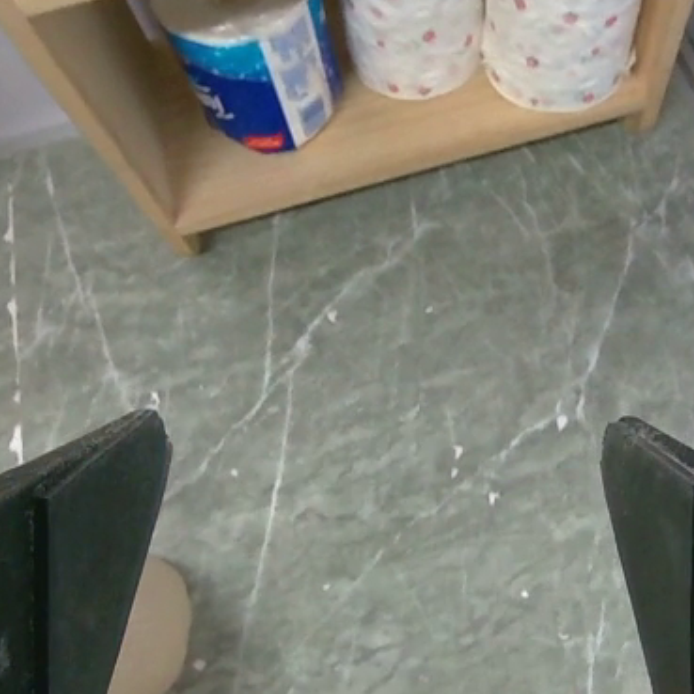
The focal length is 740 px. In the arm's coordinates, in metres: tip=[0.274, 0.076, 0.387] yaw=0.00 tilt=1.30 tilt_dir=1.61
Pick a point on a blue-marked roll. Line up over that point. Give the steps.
Blue-marked roll: at (245, 25)
Spot straight below the gripper: (482, 597)
Offset right in the image ≈ -0.132 m
Offset up in the image ≈ 0.335 m
Image right, in the arm's axes = (cos(yaw), sin(yaw)) = (cos(0.00), sin(0.00)) = (1.000, 0.000)
Image up, in the arm's axes = (-sin(yaw), cos(yaw)) = (0.000, 1.000)
Move = offset right * image right + offset up * image up = -0.132 * (1.000, 0.000) + 0.335 * (0.000, 1.000) = (-0.132, 0.335) m
New position = tip + move = (0.274, 0.076) + (-0.132, 0.335) = (0.142, 0.411) m
Distance to move = sqrt((-0.132)^2 + 0.335^2) = 0.360 m
Lined up before moving (within 0.02 m)? 0.360 >= 0.02, so no
